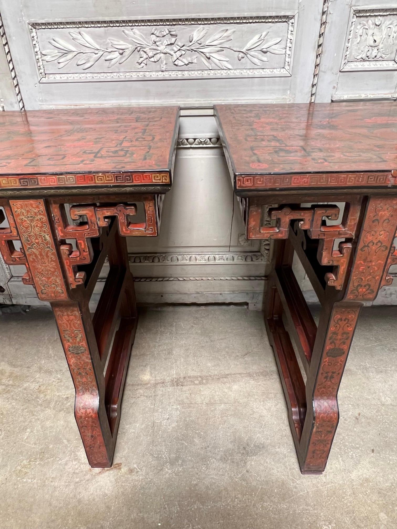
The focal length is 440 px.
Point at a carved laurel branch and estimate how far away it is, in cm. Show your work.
Location: (160, 49)
Opposite edges: (42, 53), (283, 49)
Apparent size = sqrt((283 - 42)^2 + (53 - 49)^2) = 241 px
Actual size: about 76.2 cm
Depth = focal length * actual size / apparent size = 440 * 76.2 / 241 = 139.1 cm
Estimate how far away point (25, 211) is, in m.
0.915
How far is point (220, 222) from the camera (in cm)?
169.5
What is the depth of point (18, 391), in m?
1.507
